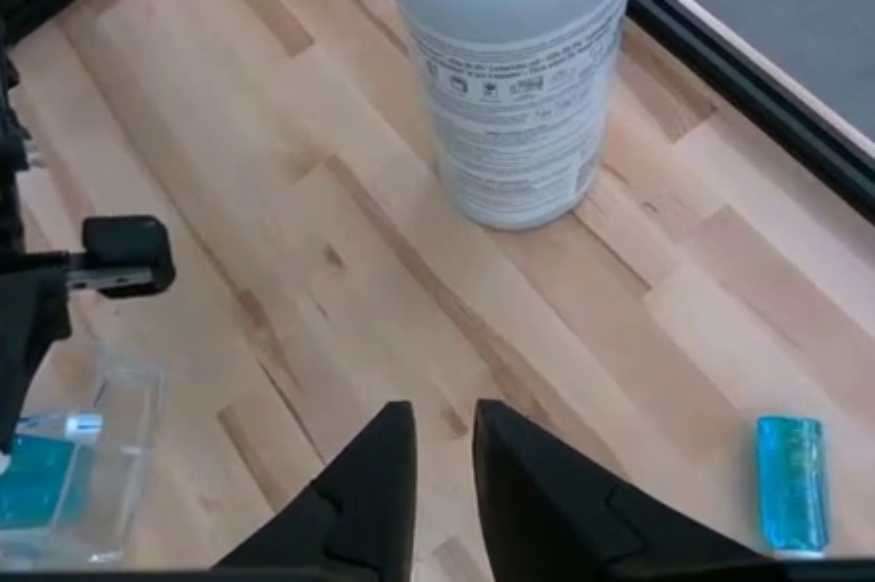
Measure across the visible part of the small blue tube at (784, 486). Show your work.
Physical size ≈ 3.6 cm
Edge pixels: (756, 488), (828, 484)
Size in pixels = sqrt((828 - 756)^2 + (488 - 484)^2) = 72 px
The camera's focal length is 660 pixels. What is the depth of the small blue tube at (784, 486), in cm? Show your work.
Distance from the camera = focal length * physical size / size in pixels = 660 * 3.6 / 72 = 33.0 cm
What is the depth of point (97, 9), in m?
0.579
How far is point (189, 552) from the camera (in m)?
0.418
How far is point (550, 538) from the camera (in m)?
0.076
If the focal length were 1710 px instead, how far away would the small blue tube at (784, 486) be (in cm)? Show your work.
Distance from the camera = focal length * physical size / size in pixels = 1710 * 3.6 / 72 = 85.5 cm
